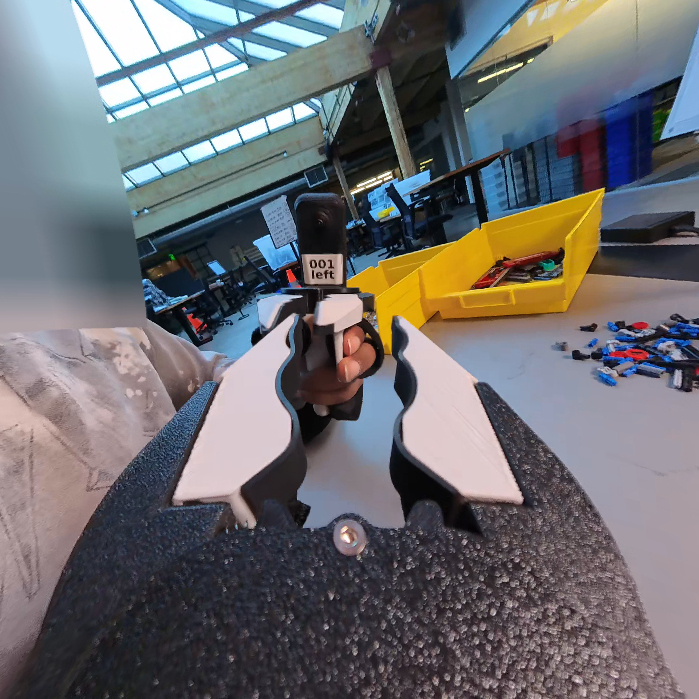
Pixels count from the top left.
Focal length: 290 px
Q1. Depth ordering question: the grey table at (567, 435) in front of the yellow bin at (510, 302) relative to the camera?
(A) No
(B) Yes
A1. B

Q2. For this image, determine the depth of pixel (134, 380).
(A) 2.442 meters
(B) 0.260 meters
(C) 1.158 meters
(D) 0.549 meters
A2. B

Q3. How long would a straight line from the grey table at (567, 435) to the yellow bin at (510, 302) be?
(A) 0.236 meters
(B) 0.493 meters
A3. A

Q4. Determine whether pixel (482, 580) is located at a distance greater than 0.035 meters from the camera.
(A) Yes
(B) No
A4. A

Q5. From this vantage point, how far off is pixel (270, 411)?
(A) 0.082 meters
(B) 0.057 meters
A5. A

Q6. Which one's further back, pixel (110, 17) or pixel (426, 674)?
(A) pixel (426, 674)
(B) pixel (110, 17)
A6. B

